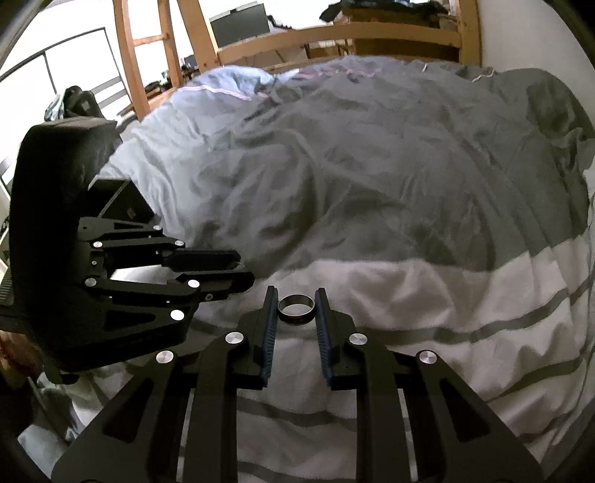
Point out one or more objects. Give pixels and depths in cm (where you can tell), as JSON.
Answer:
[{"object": "darker band", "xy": [296, 308]}, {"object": "dark box", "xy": [123, 208], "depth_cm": 21.2}]

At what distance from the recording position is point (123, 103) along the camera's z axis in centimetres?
163.8

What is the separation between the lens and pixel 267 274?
169 millimetres

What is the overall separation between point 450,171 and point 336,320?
0.616 ft

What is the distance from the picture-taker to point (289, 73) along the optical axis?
0.532 metres

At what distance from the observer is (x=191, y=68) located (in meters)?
1.315

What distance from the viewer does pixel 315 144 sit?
0.801 feet

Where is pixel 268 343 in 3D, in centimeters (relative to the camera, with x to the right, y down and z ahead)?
(-1.1, 3.8, 7.9)

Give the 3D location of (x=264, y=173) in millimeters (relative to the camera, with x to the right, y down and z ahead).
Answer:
(-36, -72, 238)

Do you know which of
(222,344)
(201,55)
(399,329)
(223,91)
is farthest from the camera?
(201,55)

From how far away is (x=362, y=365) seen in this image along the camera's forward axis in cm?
6.7

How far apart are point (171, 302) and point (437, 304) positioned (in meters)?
0.151

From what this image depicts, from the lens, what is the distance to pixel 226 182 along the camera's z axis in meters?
0.244

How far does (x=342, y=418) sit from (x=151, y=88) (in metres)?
2.151

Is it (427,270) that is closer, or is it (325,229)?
(427,270)

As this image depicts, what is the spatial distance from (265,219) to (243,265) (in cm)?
4.8

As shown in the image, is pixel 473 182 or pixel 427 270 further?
pixel 473 182

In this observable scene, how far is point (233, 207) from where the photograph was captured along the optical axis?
21.9 cm
